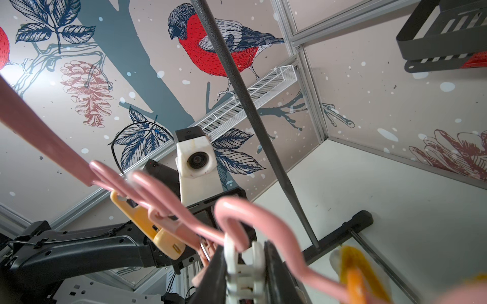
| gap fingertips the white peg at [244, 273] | 17 mm |
